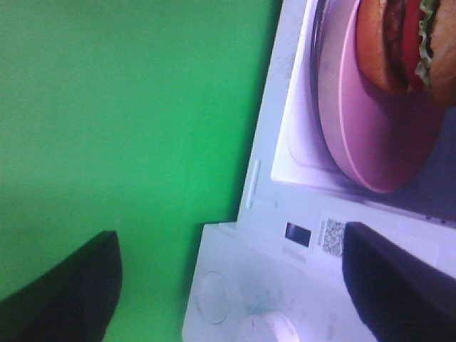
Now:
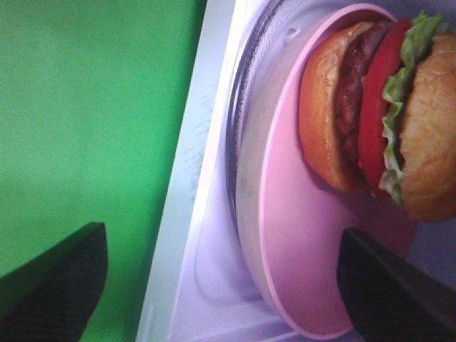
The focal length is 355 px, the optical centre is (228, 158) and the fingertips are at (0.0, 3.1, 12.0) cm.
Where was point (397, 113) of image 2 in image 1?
[429, 18]
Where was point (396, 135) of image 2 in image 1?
[428, 35]
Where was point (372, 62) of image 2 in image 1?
out of view
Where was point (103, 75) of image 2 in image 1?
out of view
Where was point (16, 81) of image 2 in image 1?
out of view
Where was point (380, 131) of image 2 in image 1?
[417, 31]
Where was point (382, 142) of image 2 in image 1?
[418, 39]
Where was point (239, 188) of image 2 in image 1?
[323, 70]
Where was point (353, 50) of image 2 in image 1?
out of view
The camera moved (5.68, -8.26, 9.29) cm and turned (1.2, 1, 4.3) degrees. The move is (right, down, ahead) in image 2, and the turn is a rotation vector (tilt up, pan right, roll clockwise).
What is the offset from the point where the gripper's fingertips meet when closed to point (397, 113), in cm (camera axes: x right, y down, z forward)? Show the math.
In image 1: (429, 18)
Lens distortion: small
Without the rotation = (429, 18) rotated by (-1.2, -1, -4.3) degrees = (409, 14)
Parallax in y = 14 - 113 = -99 px
Pixels from centre = 14 - 158 = -144 px
Depth = (focal length * move down - pixels from centre * move ahead) / parallax = (355 * (-8.26) - (-144) * 9.29) / (-99) = (-2932.3 - (-1337.76)) / (-99) = -1594.54 / (-99) = 16.1 cm
Right of the camera = (x - centre x) * depth / focal length = (397 - 228) * 16.1 / 355 = 7.7 cm
Down from the camera = (y - centre y) * depth / focal length = (113 - 158) * 16.1 / 355 = -2.0 cm
Offset = (right, down, depth) - fingertips = (7.7, -2.0, 16.1) - (0.0, 3.1, 12.0) = (7.7, -5.1, 4.1) cm
Is that point where the fingertips would close? no
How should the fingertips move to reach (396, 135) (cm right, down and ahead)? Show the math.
In image 1: (428, 35)
Lens distortion: small
Without the rotation = (428, 35) rotated by (-1.2, -1, -4.3) degrees = (409, 30)
Parallax in y = 30 - 135 = -105 px
Pixels from centre = 30 - 158 = -128 px
Depth = (focal length * move down - pixels from centre * move ahead) / parallax = (355 * (-8.26) - (-128) * 9.29) / (-105) = (-2932.3 - (-1189.12)) / (-105) = -1743.18 / (-105) = 16.6 cm
Right of the camera = (x - centre x) * depth / focal length = (396 - 228) * 16.6 / 355 = 7.9 cm
Down from the camera = (y - centre y) * depth / focal length = (135 - 158) * 16.6 / 355 = -1.1 cm
Offset = (right, down, depth) - fingertips = (7.9, -1.1, 16.6) - (0.0, 3.1, 12.0) = (7.9, -4.2, 4.6) cm
Is that point where the fingertips would close? no
